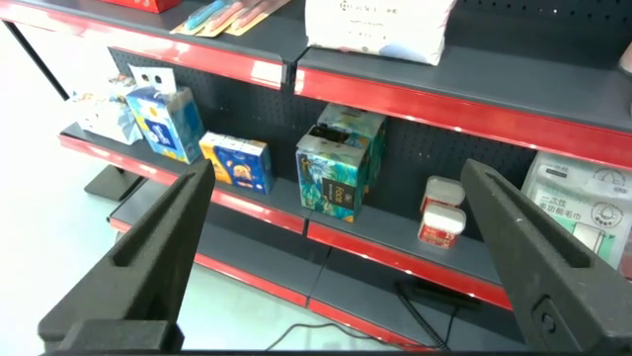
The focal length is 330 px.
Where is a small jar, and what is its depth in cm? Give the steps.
Location: (441, 227)
Edge pixels: (437, 246), (448, 206)
Size in pixels = sqrt((448 - 437)^2 + (246 - 206)^2) = 41 px
True size: about 8.9 cm
Distance from the camera = focal length * true size / size in pixels = 330 * 8.9 / 41 = 71.6 cm
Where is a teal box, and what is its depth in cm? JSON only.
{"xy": [332, 163], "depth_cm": 61.8}
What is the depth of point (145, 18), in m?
0.563
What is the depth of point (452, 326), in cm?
93.5
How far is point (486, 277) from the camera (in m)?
0.653
